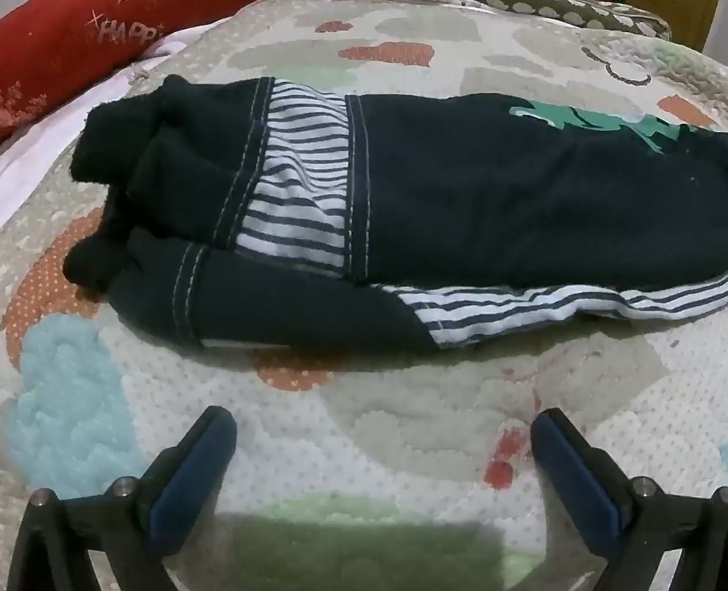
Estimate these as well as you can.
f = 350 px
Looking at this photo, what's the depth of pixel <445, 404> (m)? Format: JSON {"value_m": 0.103}
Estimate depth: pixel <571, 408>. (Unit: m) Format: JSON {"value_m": 0.098}
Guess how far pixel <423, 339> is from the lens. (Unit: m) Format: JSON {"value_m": 0.102}
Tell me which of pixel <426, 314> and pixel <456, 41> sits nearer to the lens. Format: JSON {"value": "pixel <426, 314>"}
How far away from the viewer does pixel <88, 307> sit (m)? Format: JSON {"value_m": 0.122}
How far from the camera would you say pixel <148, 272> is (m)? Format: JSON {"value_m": 0.109}
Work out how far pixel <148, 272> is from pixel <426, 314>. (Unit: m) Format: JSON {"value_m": 0.097}
